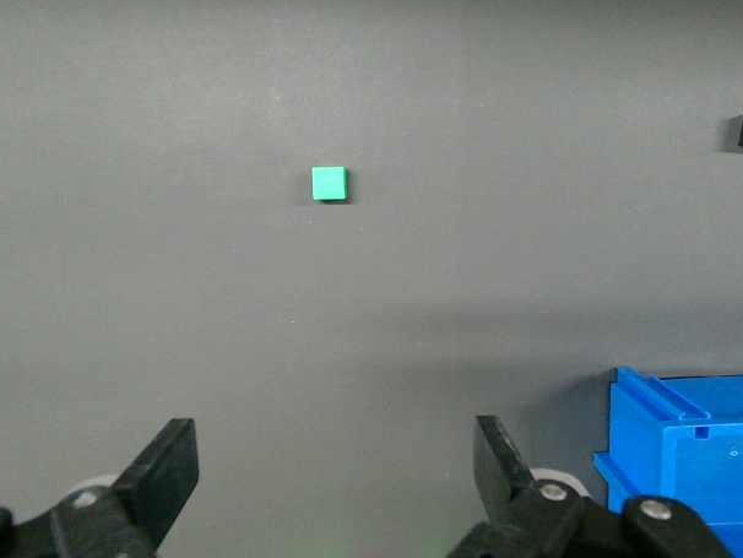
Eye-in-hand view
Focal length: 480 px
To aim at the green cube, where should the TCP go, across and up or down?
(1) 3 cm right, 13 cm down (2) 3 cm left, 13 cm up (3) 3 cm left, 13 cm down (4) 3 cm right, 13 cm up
(2) 3 cm left, 13 cm up

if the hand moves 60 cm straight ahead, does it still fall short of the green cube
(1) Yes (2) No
(2) No

